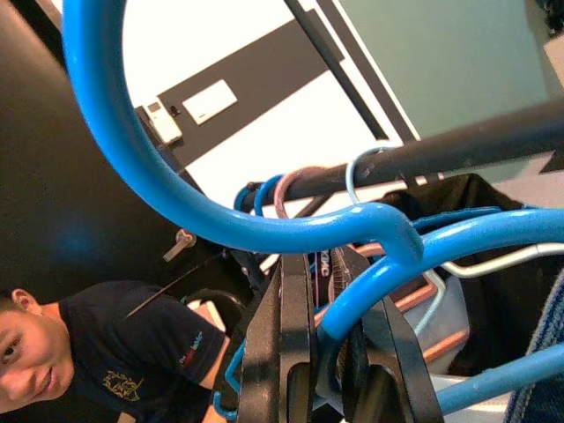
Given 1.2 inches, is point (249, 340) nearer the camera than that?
no
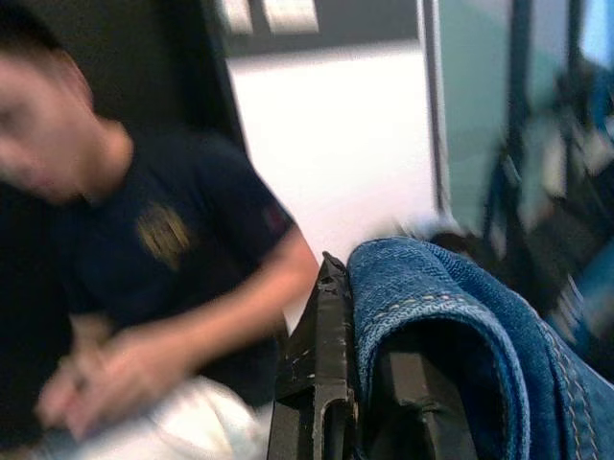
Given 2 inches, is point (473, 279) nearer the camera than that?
no
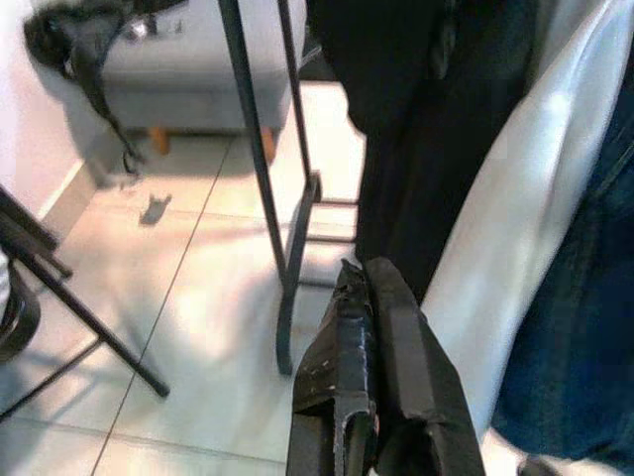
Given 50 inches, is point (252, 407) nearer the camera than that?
yes
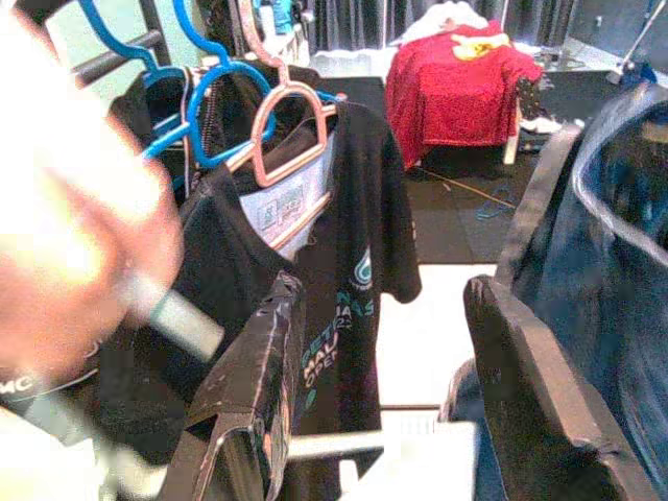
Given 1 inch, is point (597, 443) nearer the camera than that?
no
